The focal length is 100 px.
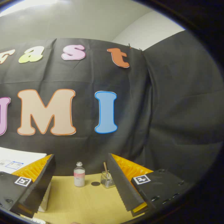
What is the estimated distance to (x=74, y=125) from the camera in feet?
1.830

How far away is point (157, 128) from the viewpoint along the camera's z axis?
2.817ft

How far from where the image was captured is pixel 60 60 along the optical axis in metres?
0.589

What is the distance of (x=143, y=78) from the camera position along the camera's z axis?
0.900 metres

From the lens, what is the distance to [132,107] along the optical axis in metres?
0.783

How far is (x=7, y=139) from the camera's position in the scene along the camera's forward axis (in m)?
0.333

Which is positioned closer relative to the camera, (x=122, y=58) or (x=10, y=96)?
(x=10, y=96)

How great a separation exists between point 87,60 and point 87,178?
972mm

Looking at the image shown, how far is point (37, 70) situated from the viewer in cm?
49.4

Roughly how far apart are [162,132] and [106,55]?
2.950ft

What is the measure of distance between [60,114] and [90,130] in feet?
0.707

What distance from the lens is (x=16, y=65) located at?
0.421 meters

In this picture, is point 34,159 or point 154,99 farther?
point 154,99

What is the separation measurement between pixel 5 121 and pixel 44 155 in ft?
1.290

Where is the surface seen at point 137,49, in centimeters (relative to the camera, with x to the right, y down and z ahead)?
(39.9, -87.4, 102.0)

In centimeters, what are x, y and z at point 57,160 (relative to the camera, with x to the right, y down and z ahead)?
(-31.3, 34.7, 47.9)
